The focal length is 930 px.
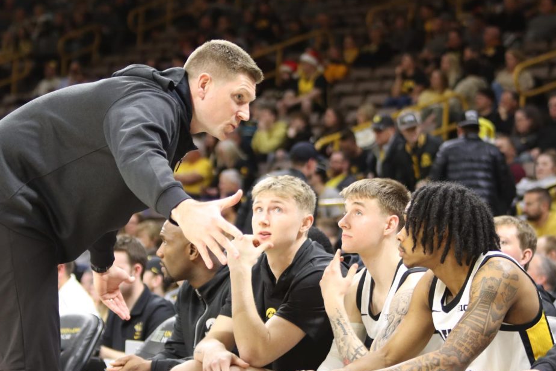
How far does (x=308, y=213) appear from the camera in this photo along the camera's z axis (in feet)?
14.2

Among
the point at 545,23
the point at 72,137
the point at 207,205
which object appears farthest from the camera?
the point at 545,23

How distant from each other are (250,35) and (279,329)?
11.6 meters

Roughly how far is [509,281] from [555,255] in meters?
3.15

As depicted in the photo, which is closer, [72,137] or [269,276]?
[72,137]

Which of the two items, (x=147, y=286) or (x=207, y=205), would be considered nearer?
(x=207, y=205)

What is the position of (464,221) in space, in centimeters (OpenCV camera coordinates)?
(71, 14, 353)

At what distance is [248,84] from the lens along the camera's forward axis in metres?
3.22

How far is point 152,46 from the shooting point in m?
16.6

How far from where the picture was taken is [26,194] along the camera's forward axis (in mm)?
3036

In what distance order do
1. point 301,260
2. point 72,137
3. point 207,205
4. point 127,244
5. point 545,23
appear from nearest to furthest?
point 207,205 < point 72,137 < point 301,260 < point 127,244 < point 545,23

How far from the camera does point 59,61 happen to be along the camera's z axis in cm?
1724

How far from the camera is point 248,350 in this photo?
3.89 m

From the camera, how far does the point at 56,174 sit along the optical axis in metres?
3.06

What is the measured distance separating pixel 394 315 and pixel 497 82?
8.09 m

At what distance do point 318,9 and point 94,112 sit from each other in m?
12.7

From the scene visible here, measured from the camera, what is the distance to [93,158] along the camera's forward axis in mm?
3027

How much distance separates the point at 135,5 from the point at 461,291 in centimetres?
1497

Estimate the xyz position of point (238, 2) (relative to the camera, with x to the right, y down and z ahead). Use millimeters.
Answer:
(-709, -3287, 16718)

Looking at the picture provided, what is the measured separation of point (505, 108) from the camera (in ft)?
34.1

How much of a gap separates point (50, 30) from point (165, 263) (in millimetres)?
13521

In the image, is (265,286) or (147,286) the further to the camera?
(147,286)

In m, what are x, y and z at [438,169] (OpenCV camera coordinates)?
(1.38, -0.14, 8.01)
